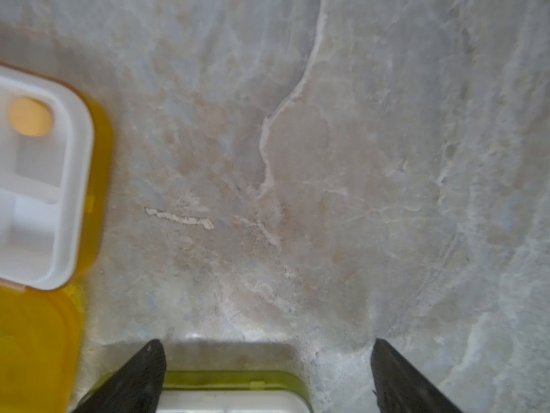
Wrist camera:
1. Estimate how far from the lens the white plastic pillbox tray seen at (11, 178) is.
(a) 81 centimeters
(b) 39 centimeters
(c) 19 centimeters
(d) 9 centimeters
d
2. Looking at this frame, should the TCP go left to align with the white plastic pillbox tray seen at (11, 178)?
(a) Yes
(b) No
a
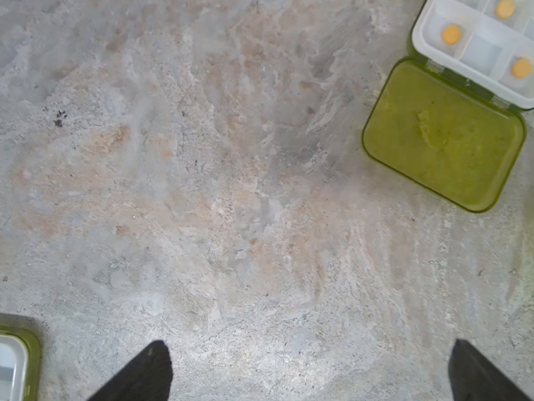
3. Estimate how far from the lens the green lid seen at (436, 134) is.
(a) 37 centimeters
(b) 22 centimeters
b
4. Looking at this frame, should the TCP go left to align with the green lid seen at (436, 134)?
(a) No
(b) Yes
a
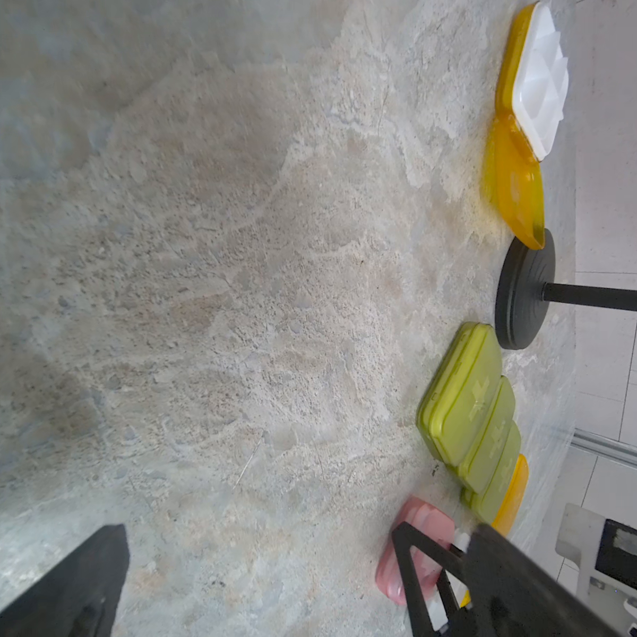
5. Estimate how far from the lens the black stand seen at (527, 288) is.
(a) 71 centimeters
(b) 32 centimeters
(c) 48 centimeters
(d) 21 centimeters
b
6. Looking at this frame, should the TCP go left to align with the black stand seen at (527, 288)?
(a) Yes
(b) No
b
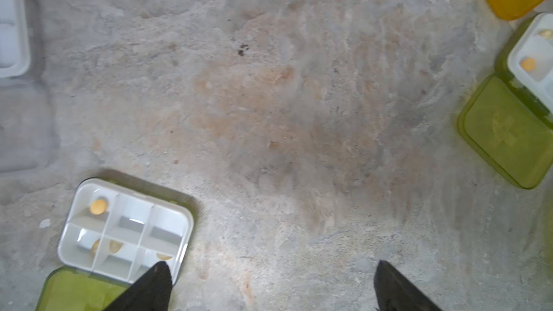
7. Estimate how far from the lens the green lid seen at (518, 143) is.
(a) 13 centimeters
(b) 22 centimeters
b
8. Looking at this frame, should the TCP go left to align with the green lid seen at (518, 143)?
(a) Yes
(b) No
b
